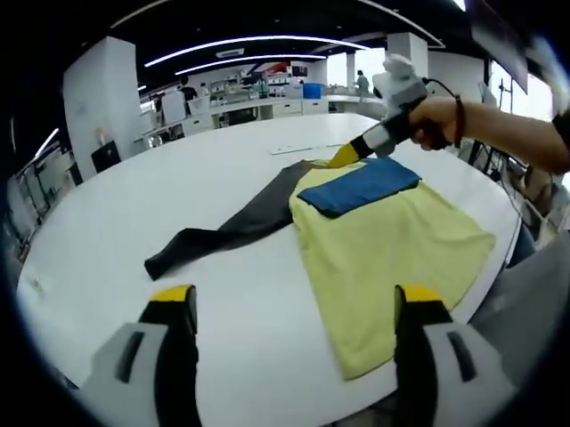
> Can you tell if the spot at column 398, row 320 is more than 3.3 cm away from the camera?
yes
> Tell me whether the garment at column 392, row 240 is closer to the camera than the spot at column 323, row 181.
yes
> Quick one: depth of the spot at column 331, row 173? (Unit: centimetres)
41.3 cm
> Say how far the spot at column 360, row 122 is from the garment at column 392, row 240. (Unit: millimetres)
883 mm
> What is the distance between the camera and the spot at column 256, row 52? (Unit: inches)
181.5 in
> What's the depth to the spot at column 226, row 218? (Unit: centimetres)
31.4 cm
